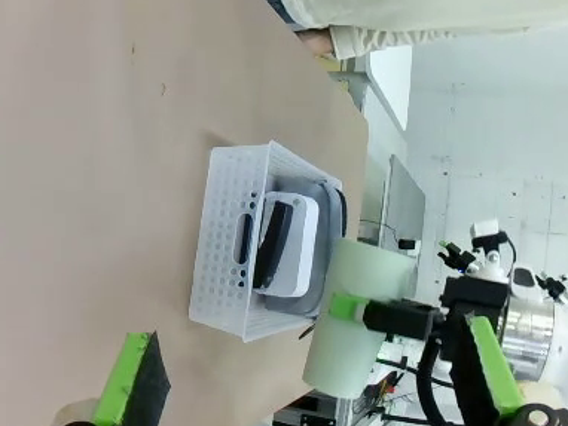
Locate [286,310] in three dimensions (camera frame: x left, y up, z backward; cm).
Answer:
(-0.3, -13.3, -71.9)

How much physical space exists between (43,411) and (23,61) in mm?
268

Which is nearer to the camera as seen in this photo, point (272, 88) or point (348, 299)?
point (348, 299)

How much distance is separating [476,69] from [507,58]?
29.1 cm

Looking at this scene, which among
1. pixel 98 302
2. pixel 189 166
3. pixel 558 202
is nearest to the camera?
pixel 98 302

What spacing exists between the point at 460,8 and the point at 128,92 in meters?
0.49

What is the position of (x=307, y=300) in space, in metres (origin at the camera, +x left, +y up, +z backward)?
(-0.031, -0.120, -0.724)

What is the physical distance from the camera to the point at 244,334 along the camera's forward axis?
1.805ft

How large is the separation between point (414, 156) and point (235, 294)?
11.607 feet

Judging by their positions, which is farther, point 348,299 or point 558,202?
point 558,202

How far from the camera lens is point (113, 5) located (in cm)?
41.4

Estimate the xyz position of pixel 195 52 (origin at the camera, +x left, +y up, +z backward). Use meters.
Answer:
(0.093, 0.168, -0.539)

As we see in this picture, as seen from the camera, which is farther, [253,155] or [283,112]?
[283,112]

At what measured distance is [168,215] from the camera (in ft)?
1.73

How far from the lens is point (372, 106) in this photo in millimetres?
1533

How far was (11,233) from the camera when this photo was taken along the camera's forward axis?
0.34 m

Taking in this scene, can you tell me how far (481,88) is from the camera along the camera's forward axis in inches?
147.97

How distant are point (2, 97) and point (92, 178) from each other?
114mm

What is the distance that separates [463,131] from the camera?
376.6 cm

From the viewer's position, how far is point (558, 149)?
340.5 centimetres

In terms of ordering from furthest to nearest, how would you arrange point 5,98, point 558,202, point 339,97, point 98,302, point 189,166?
point 558,202 > point 339,97 > point 189,166 > point 98,302 > point 5,98

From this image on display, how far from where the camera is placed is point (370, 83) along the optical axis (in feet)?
4.92

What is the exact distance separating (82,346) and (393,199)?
6.040 ft
